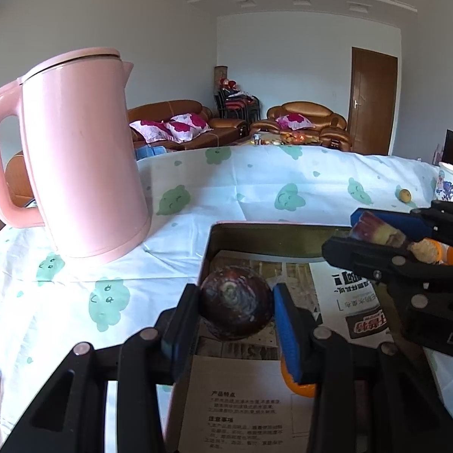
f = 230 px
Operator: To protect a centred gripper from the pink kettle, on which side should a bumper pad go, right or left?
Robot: left
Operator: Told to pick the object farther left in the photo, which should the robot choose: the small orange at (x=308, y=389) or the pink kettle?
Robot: the pink kettle
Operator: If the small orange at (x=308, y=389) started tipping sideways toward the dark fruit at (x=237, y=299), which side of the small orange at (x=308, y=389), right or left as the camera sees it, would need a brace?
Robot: left
